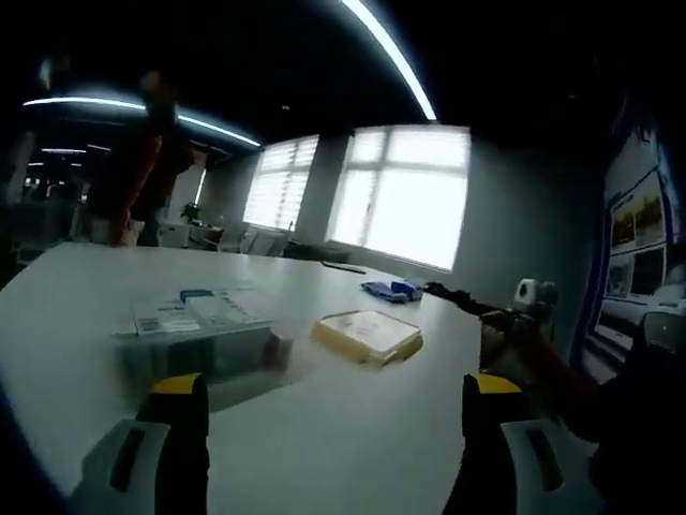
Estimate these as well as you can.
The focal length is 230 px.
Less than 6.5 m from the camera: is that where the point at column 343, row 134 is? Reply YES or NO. YES
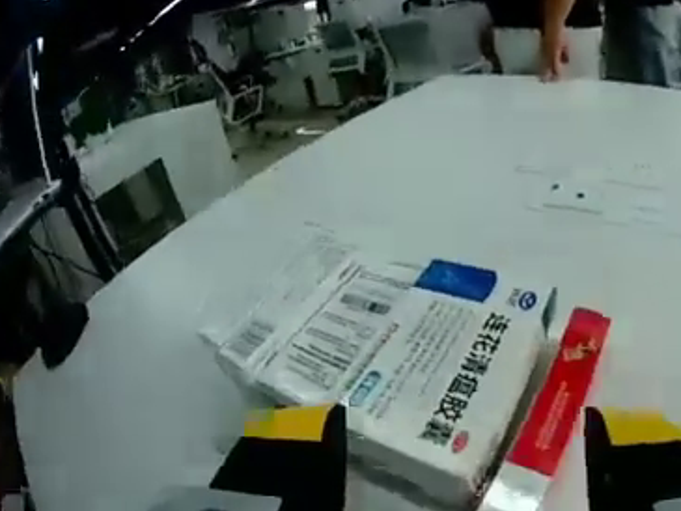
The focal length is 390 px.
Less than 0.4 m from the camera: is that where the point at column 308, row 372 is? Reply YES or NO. YES
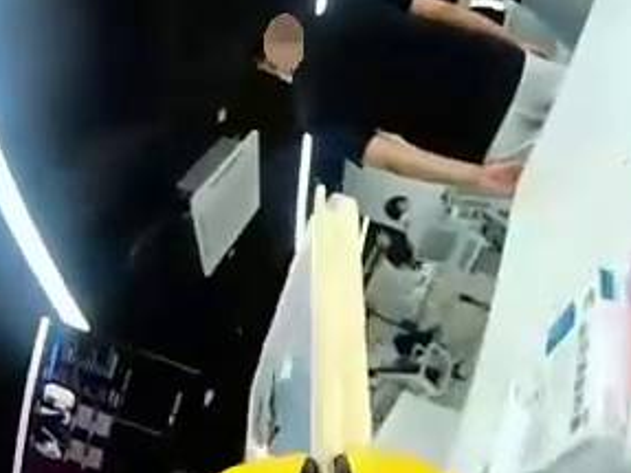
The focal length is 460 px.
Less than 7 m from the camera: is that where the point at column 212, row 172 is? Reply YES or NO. YES
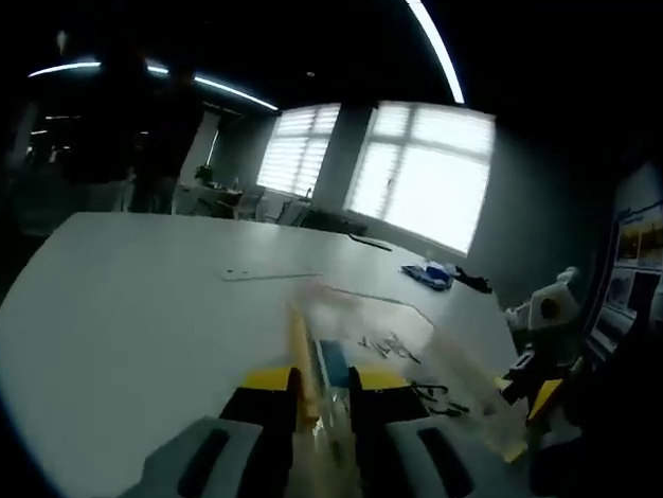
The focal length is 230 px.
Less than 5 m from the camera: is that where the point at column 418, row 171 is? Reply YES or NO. YES
